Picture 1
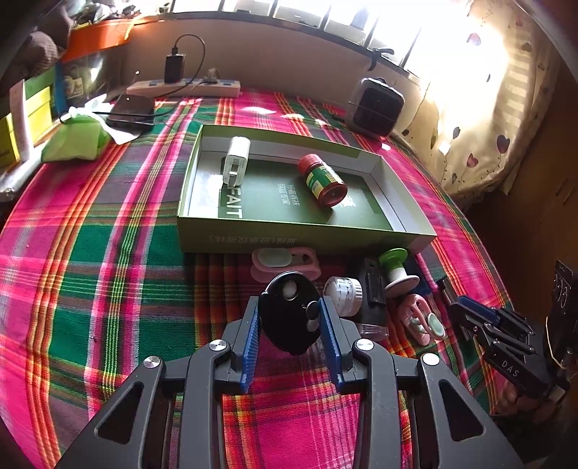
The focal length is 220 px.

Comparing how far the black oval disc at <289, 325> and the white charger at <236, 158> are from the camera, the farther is the white charger.
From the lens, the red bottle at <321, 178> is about 21.2 cm away.
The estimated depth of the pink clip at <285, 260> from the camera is 14.5 cm.
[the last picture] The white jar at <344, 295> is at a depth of 13.6 cm.
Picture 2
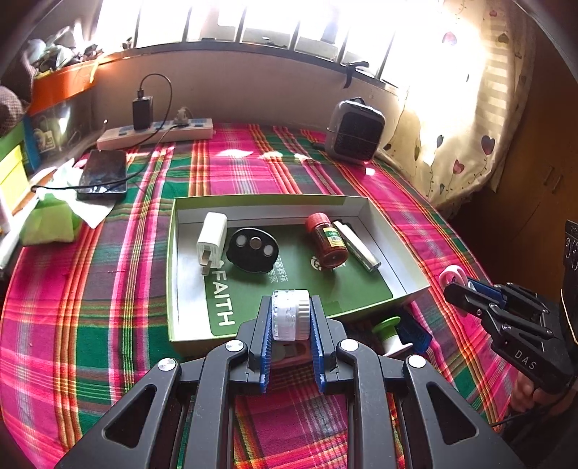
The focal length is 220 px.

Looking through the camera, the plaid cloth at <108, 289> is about 15.3 cm away.
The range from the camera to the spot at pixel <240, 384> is 6.1 cm.
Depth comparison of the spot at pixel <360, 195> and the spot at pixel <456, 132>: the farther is the spot at pixel <456, 132>.
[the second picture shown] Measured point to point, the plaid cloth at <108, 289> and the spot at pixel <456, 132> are 87.1 cm apart.
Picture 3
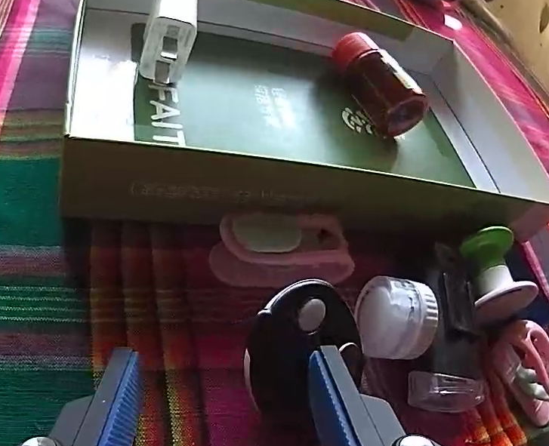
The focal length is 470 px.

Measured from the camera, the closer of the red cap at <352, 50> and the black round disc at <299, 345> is the black round disc.
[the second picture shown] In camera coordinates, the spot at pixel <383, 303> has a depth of 17.0 cm.
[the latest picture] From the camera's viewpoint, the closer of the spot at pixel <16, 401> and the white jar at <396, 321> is the spot at pixel <16, 401>.
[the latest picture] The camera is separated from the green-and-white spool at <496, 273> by 17.7 cm.
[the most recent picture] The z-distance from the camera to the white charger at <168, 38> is 18.1 cm.
